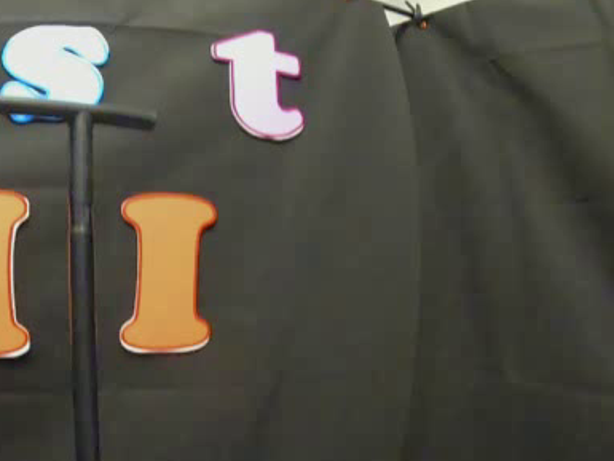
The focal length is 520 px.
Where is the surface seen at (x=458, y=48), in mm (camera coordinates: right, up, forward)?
(477, 606, 1321)

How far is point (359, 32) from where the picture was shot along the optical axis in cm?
133.1

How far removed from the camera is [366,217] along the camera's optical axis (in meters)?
1.18

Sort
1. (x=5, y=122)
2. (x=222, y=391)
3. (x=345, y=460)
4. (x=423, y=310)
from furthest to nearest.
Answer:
1. (x=423, y=310)
2. (x=345, y=460)
3. (x=222, y=391)
4. (x=5, y=122)

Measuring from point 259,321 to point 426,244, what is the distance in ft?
1.68

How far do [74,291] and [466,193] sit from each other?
1070mm

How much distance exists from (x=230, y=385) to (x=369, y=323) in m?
0.37

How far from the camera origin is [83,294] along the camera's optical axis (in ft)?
1.14

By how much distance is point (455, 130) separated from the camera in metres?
1.29

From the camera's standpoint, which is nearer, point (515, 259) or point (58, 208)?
point (58, 208)

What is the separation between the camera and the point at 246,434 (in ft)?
3.11

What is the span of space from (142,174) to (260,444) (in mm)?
656

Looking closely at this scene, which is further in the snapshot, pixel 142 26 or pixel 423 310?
pixel 423 310

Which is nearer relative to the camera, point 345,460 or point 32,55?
point 32,55

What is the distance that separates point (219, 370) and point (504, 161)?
88.0 centimetres

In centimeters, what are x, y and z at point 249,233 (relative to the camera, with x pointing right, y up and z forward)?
(-11.4, -0.8, 102.1)

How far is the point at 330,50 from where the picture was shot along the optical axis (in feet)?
4.15

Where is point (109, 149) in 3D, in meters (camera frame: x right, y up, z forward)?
(-0.352, 0.186, 0.901)

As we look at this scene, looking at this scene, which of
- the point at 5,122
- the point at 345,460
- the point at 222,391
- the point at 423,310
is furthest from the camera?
the point at 423,310

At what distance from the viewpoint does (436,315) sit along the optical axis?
1.20 m

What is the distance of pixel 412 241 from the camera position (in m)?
1.24

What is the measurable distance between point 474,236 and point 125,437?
935 mm

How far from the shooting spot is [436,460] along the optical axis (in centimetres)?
109.1
